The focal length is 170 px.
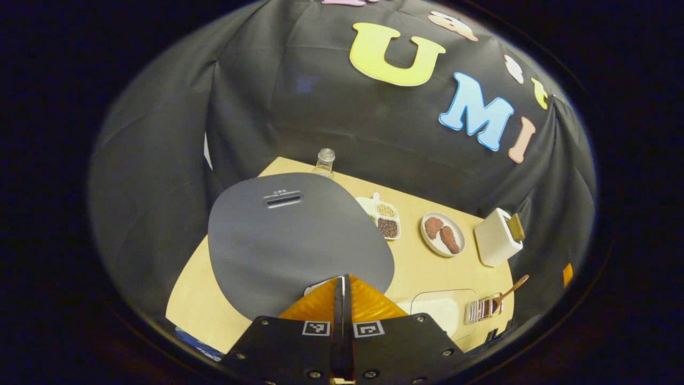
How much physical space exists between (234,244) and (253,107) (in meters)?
0.65

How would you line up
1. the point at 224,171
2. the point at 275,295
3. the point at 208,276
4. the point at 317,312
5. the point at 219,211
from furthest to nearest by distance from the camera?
the point at 224,171, the point at 208,276, the point at 219,211, the point at 275,295, the point at 317,312

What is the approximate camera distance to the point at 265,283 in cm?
14.8

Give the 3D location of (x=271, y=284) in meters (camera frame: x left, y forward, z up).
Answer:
(0.076, 0.150, -0.105)

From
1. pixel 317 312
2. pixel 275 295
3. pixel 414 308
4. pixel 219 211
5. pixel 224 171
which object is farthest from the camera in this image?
pixel 224 171

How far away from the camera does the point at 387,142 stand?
2.065 feet

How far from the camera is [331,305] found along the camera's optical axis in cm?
9.2

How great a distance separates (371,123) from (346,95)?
15.1cm

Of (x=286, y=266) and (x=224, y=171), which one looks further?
(x=224, y=171)

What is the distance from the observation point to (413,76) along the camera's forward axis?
1.393 feet

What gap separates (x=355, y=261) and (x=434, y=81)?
2.326 ft

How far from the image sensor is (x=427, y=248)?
0.51 m

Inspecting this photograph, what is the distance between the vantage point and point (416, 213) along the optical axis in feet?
2.12

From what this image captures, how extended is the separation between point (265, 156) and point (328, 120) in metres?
0.34

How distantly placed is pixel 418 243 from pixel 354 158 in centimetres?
45.2

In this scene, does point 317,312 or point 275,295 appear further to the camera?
point 275,295

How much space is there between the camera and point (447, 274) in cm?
42.5

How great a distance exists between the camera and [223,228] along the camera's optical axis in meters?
0.18

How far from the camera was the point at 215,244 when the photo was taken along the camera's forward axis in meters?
0.16

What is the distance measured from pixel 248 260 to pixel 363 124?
61.2 centimetres

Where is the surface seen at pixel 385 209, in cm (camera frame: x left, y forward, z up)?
(-15.2, 59.8, -4.7)

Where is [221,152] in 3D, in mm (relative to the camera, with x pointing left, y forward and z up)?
(593, 654, 256)

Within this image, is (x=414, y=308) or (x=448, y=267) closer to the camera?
(x=414, y=308)
